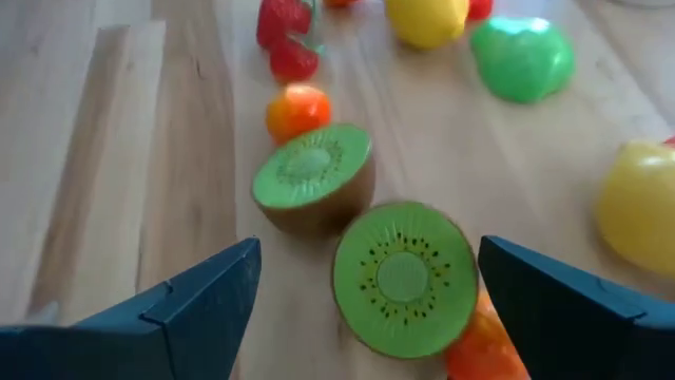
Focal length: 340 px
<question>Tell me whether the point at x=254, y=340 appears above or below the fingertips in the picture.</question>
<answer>below</answer>
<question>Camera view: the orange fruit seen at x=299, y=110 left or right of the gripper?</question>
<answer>left</answer>
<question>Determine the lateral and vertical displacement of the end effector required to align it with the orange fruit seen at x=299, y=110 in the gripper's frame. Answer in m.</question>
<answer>0.031 meters to the left, then 0.035 meters up</answer>
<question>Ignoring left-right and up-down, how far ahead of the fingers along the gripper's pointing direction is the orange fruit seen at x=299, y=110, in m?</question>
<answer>0.064 meters</answer>
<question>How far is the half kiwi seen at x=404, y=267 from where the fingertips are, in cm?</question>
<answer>1.2 centimeters</answer>
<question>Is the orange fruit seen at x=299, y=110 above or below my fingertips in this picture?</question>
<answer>above</answer>
